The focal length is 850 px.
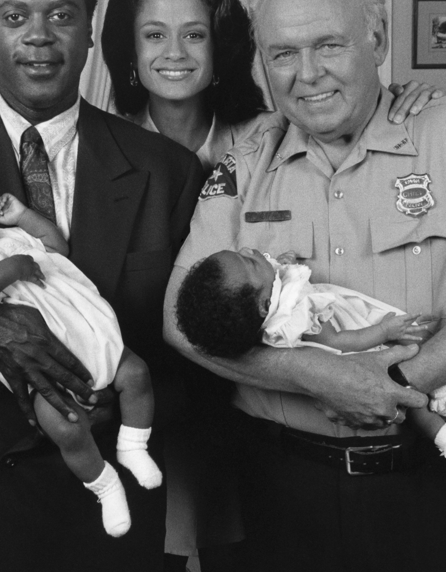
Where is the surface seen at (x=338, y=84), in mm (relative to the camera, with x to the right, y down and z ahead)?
(240, -417, 1757)

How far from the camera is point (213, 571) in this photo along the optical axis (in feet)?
8.61

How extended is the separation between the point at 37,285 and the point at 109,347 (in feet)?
0.60

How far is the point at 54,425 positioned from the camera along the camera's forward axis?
5.08 ft

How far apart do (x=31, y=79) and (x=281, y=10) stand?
1.76ft

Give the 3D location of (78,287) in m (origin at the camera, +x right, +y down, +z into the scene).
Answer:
(-0.29, 0.00, 1.67)

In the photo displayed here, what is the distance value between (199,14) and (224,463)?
1.26m

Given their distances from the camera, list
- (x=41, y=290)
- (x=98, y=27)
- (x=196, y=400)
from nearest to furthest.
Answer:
1. (x=41, y=290)
2. (x=196, y=400)
3. (x=98, y=27)

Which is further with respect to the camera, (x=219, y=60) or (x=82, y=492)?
(x=219, y=60)

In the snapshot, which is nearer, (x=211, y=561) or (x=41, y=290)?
(x=41, y=290)

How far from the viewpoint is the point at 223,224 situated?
72.0 inches

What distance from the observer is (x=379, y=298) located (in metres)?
1.77

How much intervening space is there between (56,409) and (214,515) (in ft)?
3.00

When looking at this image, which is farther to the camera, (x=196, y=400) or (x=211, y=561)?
(x=211, y=561)

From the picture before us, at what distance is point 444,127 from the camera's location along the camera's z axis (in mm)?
1787

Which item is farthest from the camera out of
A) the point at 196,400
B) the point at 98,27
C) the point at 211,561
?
the point at 98,27

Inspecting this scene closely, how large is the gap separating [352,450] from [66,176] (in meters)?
0.84

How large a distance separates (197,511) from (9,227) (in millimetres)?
1006

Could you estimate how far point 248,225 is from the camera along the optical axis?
6.06 ft

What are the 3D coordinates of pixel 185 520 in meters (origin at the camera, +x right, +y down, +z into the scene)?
(-0.10, 0.64, 2.33)

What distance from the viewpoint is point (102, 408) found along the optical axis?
5.43 feet

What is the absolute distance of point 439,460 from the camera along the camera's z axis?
1.77 metres

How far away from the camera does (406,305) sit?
5.78 ft
